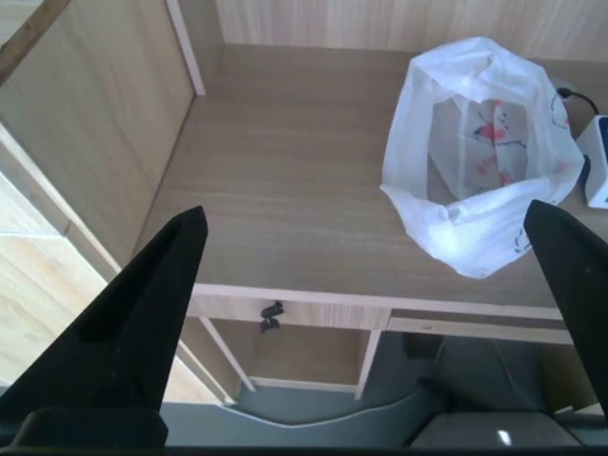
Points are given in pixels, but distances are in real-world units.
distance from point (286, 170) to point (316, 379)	597 mm
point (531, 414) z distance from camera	974 mm
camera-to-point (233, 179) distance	564 mm
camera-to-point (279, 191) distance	549 mm
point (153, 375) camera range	97 mm
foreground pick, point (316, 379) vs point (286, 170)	Point (286, 170)
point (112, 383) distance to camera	80 mm
